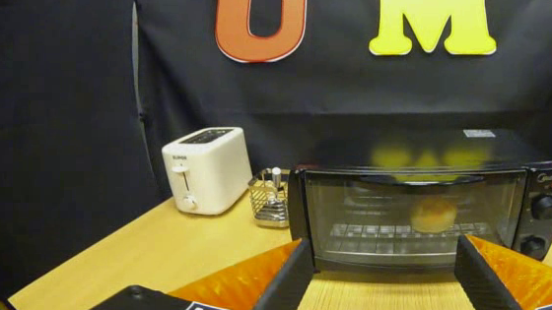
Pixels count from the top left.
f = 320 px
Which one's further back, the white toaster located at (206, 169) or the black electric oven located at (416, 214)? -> the white toaster
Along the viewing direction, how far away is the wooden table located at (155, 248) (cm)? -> 50.1 cm
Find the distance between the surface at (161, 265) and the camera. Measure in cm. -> 45.4 cm
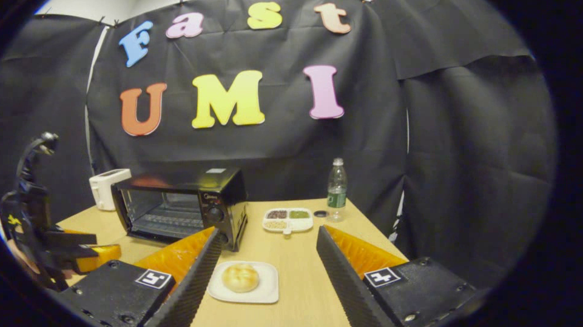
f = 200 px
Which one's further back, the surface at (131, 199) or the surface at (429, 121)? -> the surface at (429, 121)
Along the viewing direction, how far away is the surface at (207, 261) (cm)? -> 10.5 cm
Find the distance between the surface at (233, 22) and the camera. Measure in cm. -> 78.4 cm
